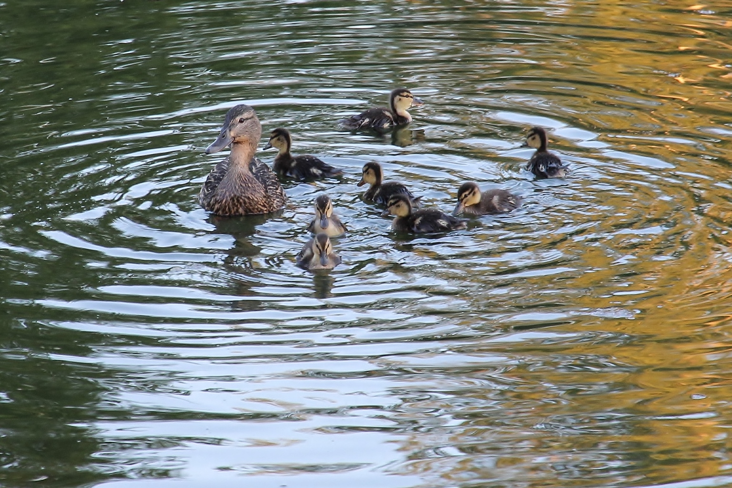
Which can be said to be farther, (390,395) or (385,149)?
(385,149)

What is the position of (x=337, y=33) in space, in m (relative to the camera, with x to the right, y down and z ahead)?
(-0.30, -2.25, 21.97)

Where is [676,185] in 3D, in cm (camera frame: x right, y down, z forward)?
(202, -38, 1336)

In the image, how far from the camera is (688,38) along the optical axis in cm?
2069

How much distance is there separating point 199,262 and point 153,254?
297 millimetres

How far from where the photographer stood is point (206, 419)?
855 cm

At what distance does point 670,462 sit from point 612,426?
23.6 inches

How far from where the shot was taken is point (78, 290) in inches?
436

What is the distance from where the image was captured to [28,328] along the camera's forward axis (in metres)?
10.3

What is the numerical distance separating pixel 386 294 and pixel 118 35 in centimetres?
1201

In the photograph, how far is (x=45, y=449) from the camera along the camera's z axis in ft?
27.3

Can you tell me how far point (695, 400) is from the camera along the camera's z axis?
852 cm

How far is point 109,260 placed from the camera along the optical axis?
11.9m

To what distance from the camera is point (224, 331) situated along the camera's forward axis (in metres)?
10.00

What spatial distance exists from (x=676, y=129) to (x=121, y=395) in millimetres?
7703

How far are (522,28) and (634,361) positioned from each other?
43.3ft

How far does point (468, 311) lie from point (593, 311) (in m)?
0.62

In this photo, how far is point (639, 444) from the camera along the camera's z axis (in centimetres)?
791

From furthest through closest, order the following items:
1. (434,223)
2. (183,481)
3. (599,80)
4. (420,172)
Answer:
(599,80), (420,172), (434,223), (183,481)

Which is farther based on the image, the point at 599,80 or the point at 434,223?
the point at 599,80

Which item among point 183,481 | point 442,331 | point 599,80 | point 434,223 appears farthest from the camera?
point 599,80

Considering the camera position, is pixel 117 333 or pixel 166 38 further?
pixel 166 38

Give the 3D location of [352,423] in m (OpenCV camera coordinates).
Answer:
(-0.05, 0.74, 8.40)
